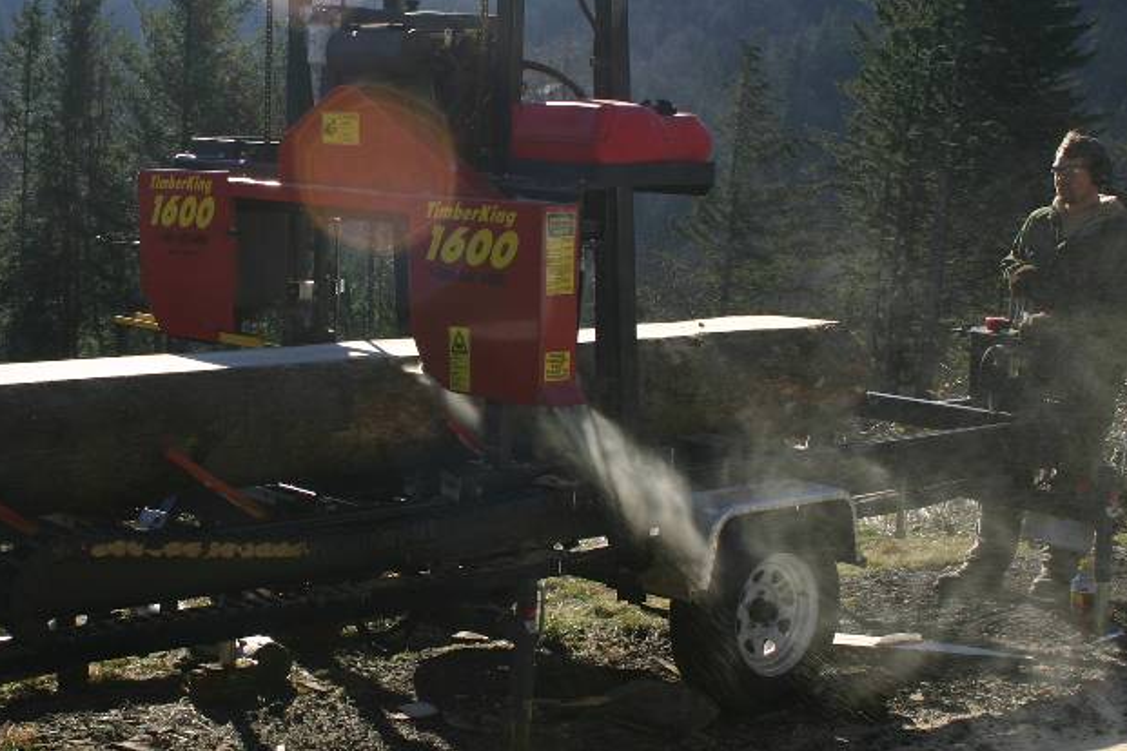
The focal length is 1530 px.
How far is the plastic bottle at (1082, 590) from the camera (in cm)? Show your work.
Edge pixels: (1088, 559), (1080, 619)
Actual span: about 31.5 cm
Span in pixels = sqrt((1088 - 1080)^2 + (619 - 559)^2) = 61 px
Distance = focal length * actual span / span in pixels = 1530 * 31.5 / 61 = 790.1 cm
